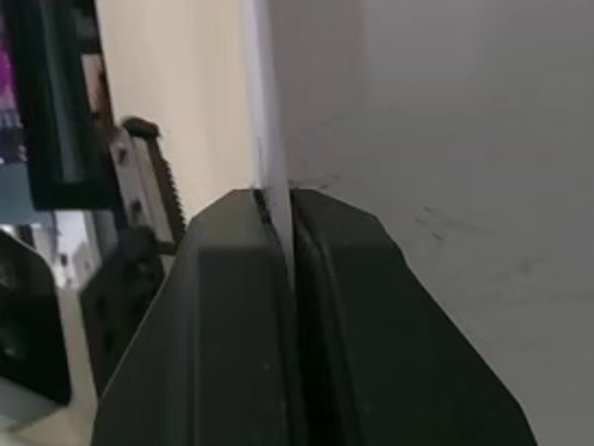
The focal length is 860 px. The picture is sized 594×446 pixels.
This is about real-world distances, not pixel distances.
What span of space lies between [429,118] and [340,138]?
13mm

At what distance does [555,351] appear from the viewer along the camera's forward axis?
0.118 metres

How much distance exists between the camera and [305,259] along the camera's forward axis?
0.081 meters

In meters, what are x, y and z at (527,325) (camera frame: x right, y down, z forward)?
(0.030, 0.013, 0.118)

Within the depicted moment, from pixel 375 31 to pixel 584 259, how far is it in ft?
0.135

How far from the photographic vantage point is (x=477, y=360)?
0.237ft

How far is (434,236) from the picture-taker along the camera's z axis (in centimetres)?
11.6

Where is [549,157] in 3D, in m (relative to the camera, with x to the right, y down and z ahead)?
(0.034, -0.009, 0.120)

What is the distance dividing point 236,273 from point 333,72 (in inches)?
1.76

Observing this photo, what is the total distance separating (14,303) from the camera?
21.0 cm

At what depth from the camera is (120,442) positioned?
6.4cm

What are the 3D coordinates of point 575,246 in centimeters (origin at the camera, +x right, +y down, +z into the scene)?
(3.7, 0.3, 12.0)

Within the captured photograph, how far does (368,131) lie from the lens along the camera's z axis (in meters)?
0.113

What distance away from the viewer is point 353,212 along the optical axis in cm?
8.7

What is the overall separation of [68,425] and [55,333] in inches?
0.92

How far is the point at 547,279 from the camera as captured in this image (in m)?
0.119

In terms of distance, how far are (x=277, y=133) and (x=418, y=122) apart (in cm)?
3.1
